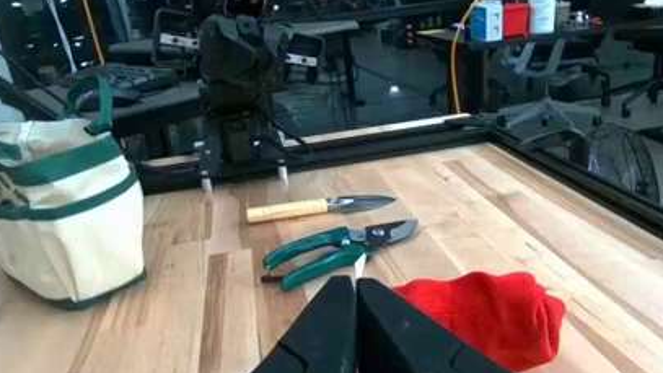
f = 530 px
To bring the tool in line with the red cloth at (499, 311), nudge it right.
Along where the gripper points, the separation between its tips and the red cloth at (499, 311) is 181 millimeters.
